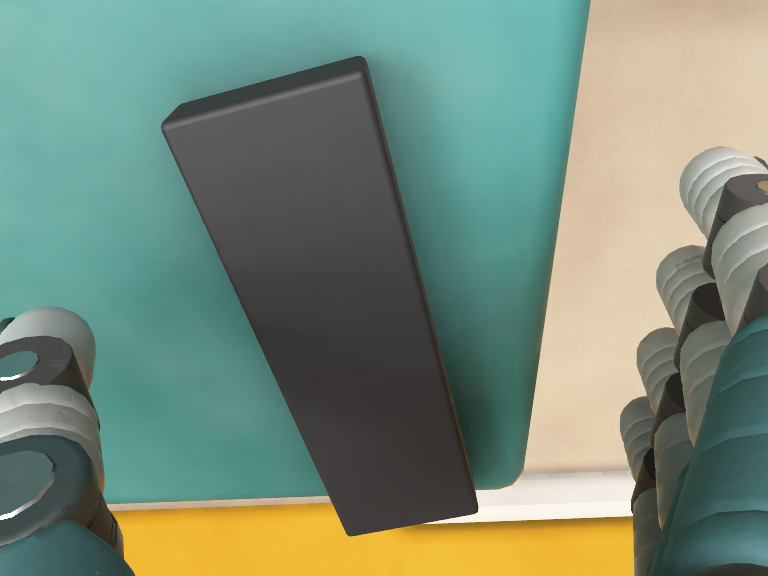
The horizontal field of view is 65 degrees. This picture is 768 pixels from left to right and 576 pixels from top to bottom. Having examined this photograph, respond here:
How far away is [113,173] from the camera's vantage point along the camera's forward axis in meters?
0.16

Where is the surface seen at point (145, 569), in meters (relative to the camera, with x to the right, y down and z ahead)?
(-0.490, 0.578, 1.232)

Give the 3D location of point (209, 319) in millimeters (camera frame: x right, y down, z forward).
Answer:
(-55, 10, 190)

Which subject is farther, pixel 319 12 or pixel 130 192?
pixel 130 192

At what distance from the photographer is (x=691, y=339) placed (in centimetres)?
11.2

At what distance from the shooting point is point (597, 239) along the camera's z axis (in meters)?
1.02

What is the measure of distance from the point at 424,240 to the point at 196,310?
0.245 feet

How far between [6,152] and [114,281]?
4.5cm

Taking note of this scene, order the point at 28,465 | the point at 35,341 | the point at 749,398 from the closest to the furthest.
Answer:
the point at 749,398 → the point at 28,465 → the point at 35,341

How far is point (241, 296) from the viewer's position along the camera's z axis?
164 mm

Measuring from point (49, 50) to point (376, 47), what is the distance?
80mm

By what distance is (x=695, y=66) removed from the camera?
2.857 ft

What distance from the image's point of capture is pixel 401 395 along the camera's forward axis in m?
0.18

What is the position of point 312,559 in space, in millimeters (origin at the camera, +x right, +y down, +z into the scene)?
(-148, 562, 1241)

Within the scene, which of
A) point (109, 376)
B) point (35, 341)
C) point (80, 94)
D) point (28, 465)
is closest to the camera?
point (28, 465)

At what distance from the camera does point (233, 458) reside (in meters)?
0.22

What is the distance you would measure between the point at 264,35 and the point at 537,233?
0.09 m

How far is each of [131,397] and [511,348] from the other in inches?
5.14

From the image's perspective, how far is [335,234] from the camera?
15.5 cm

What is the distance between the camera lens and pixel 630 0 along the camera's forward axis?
822 millimetres

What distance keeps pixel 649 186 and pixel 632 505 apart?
926mm

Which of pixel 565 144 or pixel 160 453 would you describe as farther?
pixel 160 453

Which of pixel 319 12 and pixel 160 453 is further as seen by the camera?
pixel 160 453
